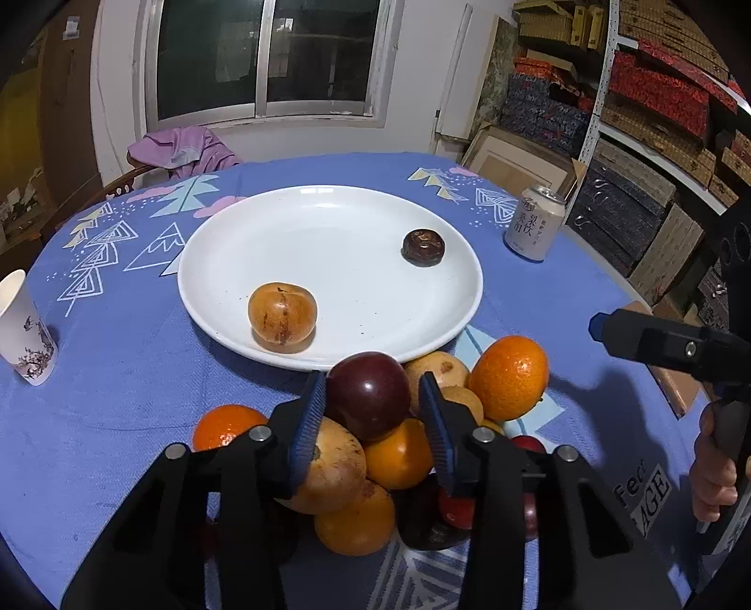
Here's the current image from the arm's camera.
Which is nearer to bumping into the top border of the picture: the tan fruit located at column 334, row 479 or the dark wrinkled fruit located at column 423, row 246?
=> the dark wrinkled fruit
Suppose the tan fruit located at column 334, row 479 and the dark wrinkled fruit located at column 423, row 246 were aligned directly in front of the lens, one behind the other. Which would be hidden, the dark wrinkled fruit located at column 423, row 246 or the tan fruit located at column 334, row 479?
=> the dark wrinkled fruit
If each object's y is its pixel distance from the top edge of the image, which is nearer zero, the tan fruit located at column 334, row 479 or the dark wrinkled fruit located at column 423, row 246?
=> the dark wrinkled fruit
